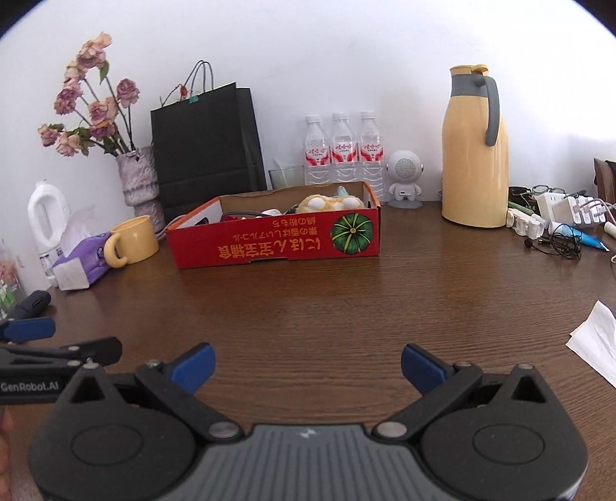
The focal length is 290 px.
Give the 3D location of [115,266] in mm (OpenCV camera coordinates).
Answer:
(-375, -23, 465)

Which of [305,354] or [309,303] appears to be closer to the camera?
[305,354]

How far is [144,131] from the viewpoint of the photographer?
2.152 ft

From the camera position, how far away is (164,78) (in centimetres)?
57.9

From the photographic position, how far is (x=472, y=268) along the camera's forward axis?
33.7cm

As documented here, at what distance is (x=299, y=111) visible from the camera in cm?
60.7

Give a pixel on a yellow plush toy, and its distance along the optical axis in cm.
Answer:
[330, 202], 41.3 cm

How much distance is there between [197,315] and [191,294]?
0.058m

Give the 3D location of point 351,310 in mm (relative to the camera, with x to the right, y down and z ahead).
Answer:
(43, 34, 289)

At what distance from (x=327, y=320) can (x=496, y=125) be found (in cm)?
40.8

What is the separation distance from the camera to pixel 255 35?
20.26 inches

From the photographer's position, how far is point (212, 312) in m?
0.316

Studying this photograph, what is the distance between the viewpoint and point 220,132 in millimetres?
547

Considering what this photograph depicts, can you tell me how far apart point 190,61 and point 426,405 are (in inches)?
33.77

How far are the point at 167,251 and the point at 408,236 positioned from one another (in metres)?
0.464

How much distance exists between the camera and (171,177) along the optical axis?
60.9 centimetres

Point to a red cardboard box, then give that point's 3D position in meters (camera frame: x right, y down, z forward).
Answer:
[269,242], at (-0.056, -0.050, 0.400)

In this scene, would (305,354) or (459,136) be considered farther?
(459,136)

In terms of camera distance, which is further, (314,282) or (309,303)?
(314,282)
